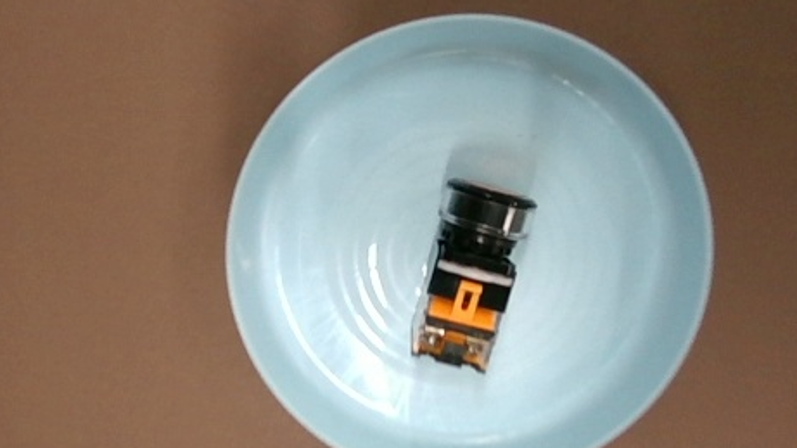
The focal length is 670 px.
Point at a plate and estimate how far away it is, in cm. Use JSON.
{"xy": [320, 346], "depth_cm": 28.2}
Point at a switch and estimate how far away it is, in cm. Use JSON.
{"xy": [472, 277], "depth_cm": 23.9}
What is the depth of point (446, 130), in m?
0.26
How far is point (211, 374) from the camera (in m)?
0.30
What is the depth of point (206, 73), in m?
0.27
